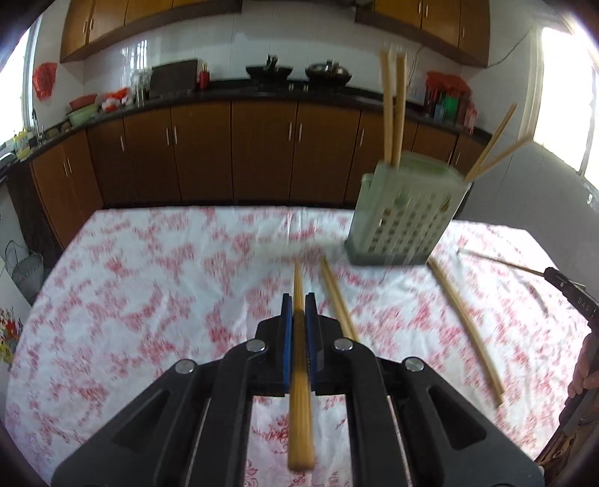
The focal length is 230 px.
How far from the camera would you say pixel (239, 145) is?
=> 1265 millimetres, roughly.
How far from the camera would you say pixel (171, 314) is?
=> 216 millimetres, roughly.
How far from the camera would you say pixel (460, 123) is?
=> 1404 millimetres, roughly.
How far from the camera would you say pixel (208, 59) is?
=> 1266 millimetres, roughly.
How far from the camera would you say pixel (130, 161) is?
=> 1198 millimetres, roughly.
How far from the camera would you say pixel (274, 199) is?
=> 1540 millimetres, roughly.
